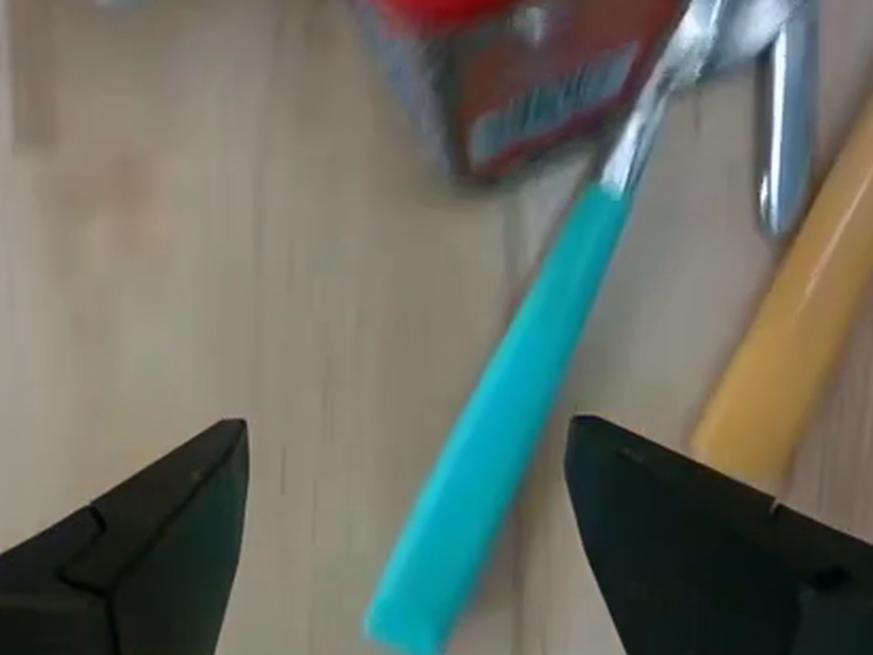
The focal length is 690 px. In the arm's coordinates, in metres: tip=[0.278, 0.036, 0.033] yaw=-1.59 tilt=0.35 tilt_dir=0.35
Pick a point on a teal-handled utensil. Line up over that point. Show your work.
Teal-handled utensil: at (499, 429)
Spot straight below the gripper: (418, 403)
Gap right in the picture ~ 0.017 m
Gap up in the picture ~ -0.005 m
Picture right, in the arm's axes = (cos(yaw), sin(yaw)) = (cos(-1.59), sin(-1.59)) = (-0.019, -1.000)
Picture up, in the arm's axes = (-sin(yaw), cos(yaw)) = (1.000, -0.019)
Move = gap right * picture right + gap up * picture up = 0.017 * (-0.019, -1.000) + (-0.005) * (1.000, -0.019) = (-0.005, -0.017) m
Target = tip + move = (0.278, 0.036) + (-0.005, -0.017) = (0.273, 0.019) m
Distance to move = sqrt((-0.005)**2 + (-0.017)**2) = 0.018 m
Lined up already (within 0.02 m)? 0.018 < 0.02, so yes
